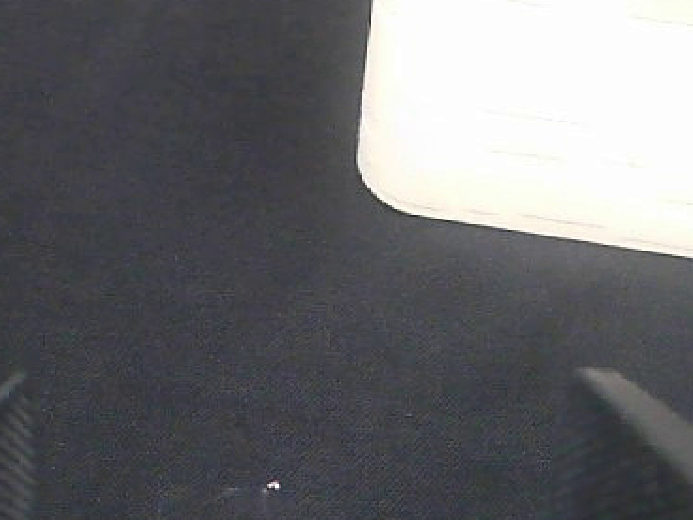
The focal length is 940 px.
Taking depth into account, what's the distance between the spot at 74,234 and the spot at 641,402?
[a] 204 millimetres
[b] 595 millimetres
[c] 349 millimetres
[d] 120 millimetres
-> [c]
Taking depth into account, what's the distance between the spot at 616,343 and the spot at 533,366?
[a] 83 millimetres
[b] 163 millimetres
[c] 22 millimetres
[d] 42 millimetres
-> [d]
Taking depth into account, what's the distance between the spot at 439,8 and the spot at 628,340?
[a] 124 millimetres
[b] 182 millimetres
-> [b]
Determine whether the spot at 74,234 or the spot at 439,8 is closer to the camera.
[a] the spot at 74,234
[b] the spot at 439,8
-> [b]
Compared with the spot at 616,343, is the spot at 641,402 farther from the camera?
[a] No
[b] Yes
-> [a]
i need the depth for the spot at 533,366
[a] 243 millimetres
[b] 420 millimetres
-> [b]
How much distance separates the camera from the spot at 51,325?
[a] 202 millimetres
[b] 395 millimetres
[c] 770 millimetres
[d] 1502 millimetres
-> [b]
